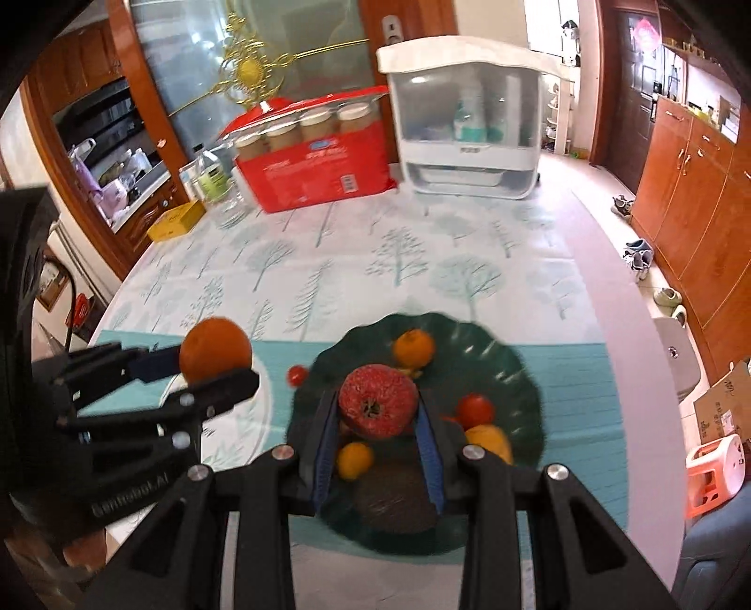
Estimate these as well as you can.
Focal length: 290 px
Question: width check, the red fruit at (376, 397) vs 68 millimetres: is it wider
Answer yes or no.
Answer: no

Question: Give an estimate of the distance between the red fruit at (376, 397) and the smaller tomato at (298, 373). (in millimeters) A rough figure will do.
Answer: 209

